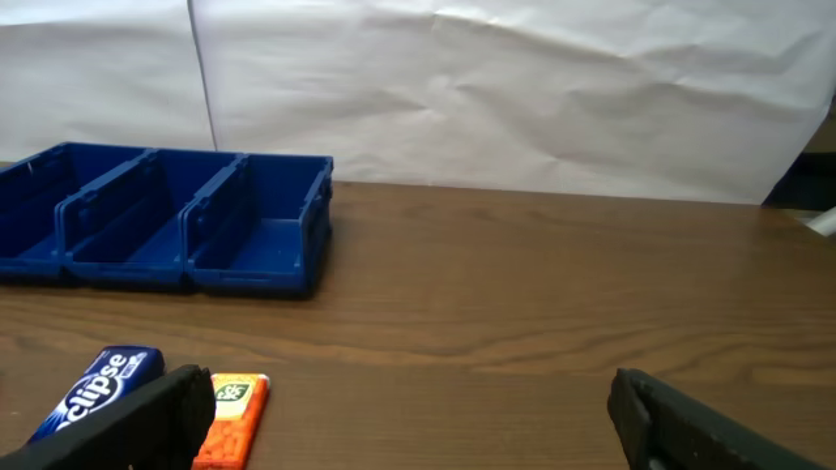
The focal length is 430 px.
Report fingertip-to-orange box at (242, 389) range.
8.5 inches
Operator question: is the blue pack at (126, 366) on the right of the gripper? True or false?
False
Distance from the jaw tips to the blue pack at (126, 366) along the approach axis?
4.9 inches
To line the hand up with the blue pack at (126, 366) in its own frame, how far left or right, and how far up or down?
7.4 inches left / 5.0 inches down
